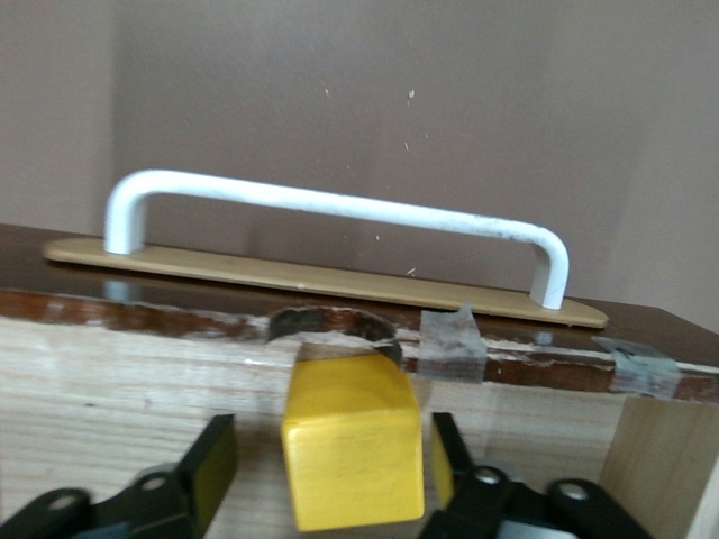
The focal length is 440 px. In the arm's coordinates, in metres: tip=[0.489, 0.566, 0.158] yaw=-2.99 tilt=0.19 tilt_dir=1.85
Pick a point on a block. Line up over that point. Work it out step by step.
Block: at (351, 441)
Spot straight below the gripper: (333, 429)
Gap right in the picture: about 0.007 m
Gap up in the picture: about 0.006 m (measured in the arm's xy plane; from this camera angle, the point appears below the landing spot)
Picture right, in the arm's axes = (cos(yaw), sin(yaw)) = (cos(-2.99), sin(-2.99)) = (-0.989, -0.151)
Picture up, in the arm's axes = (-sin(yaw), cos(yaw)) = (0.151, -0.989)
Move = gap right * picture right + gap up * picture up = 0.007 * (-0.989, -0.151) + 0.006 * (0.151, -0.989) = (-0.006, -0.007) m
Goal = tip + move = (0.489, 0.566) + (-0.006, -0.007) = (0.483, 0.559) m
Length of the move = sqrt((-0.006)^2 + (-0.007)^2) = 0.009 m
Lined up before the move (within 0.02 m)? 0.009 < 0.02, so yes
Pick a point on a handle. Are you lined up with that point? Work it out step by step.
Handle: at (337, 208)
Spot straight below the gripper: (333, 429)
Gap right in the picture: about 0.003 m
Gap up in the picture: about 0.082 m
Picture right, in the arm's axes = (cos(yaw), sin(yaw)) = (cos(-2.99), sin(-2.99)) = (-0.989, -0.151)
Picture up, in the arm's axes = (-sin(yaw), cos(yaw)) = (0.151, -0.989)
Move = gap right * picture right + gap up * picture up = 0.003 * (-0.989, -0.151) + 0.082 * (0.151, -0.989) = (0.009, -0.082) m
Goal = tip + move = (0.489, 0.566) + (0.009, -0.082) = (0.498, 0.484) m
Length of the move = sqrt(0.009^2 + (-0.082)^2) = 0.082 m
Lined up (within 0.02 m)? 0.082 >= 0.02, so no
